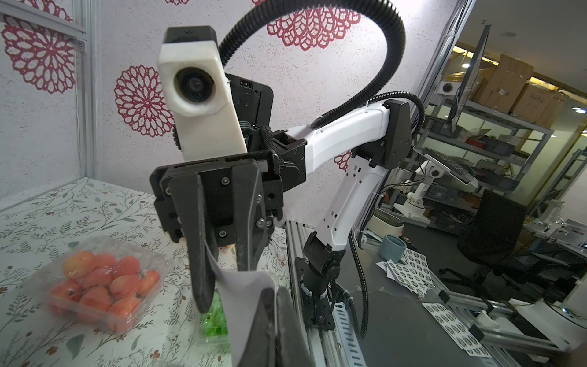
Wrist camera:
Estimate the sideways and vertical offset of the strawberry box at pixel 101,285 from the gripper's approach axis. To center the strawberry box at pixel 101,285 on the tool axis, the gripper moves 0.29 m to the left and 0.21 m down.
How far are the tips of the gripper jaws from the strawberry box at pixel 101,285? From the fingertips, the distance to the strawberry box at pixel 101,285 comes to 0.40 m.
